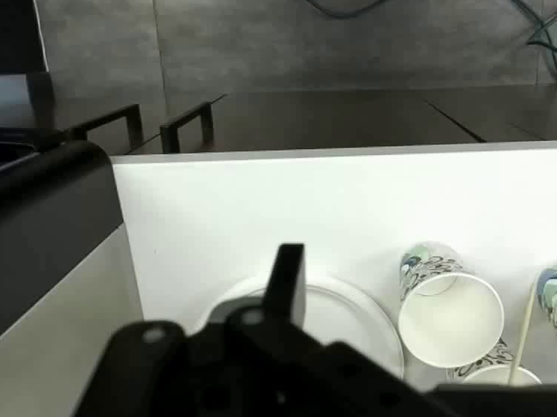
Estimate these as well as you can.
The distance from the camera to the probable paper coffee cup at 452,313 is 50.8 centimeters.
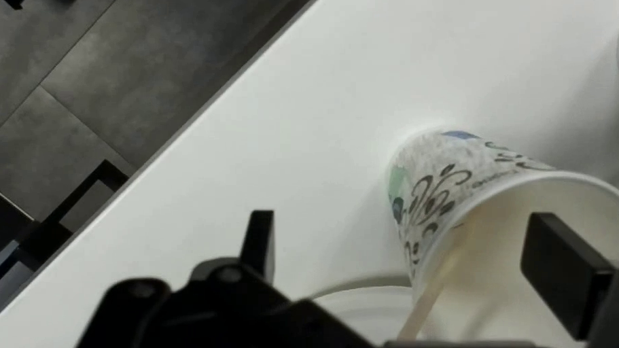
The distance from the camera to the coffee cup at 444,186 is 19.6 centimeters.
